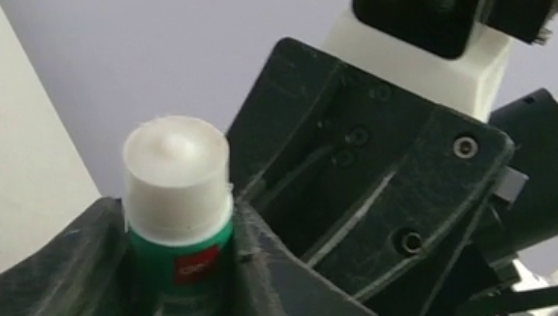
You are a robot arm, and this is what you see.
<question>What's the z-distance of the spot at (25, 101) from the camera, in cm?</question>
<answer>Around 72.6 cm.</answer>
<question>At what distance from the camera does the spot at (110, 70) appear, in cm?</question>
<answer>Around 83.4 cm.</answer>
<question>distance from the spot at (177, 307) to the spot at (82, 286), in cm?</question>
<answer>Around 3.4 cm.</answer>
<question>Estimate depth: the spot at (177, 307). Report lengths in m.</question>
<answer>Around 0.126 m.</answer>
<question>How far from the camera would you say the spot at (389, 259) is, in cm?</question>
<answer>Around 17.5 cm.</answer>
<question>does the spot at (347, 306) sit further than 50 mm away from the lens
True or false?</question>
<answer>True.</answer>
